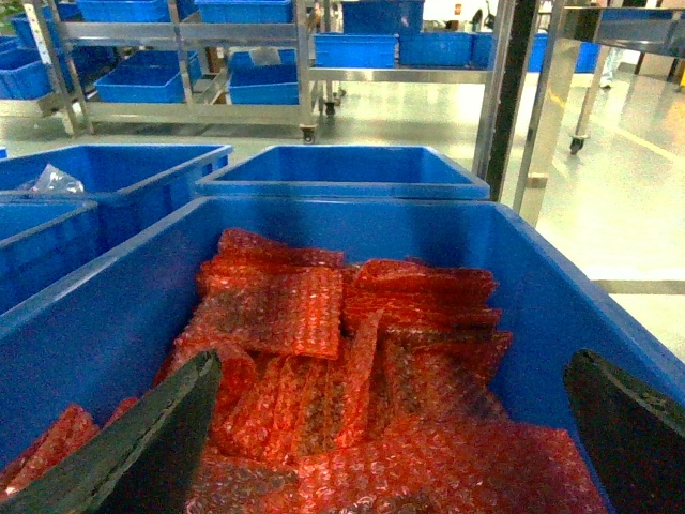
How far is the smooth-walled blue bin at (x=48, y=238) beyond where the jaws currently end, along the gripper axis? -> About 11.3 inches
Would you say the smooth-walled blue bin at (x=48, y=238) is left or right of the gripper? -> Left
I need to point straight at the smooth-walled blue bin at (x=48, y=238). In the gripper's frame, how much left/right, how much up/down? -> 11.9 inches left, 4.4 inches down
